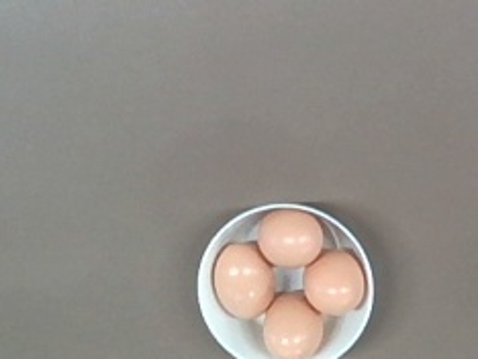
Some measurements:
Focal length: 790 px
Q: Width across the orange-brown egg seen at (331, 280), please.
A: 3.9 centimetres
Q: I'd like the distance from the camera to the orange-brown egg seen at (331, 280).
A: 52.1 centimetres
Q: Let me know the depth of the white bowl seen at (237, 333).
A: 54.5 centimetres
